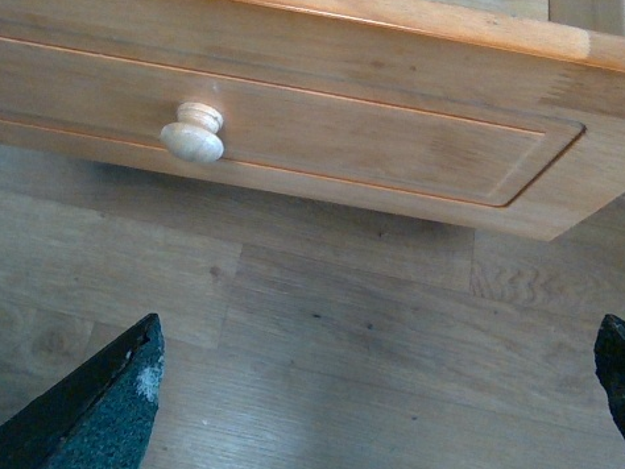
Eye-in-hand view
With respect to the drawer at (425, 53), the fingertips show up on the left side of the frame.
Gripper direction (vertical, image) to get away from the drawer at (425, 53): down.
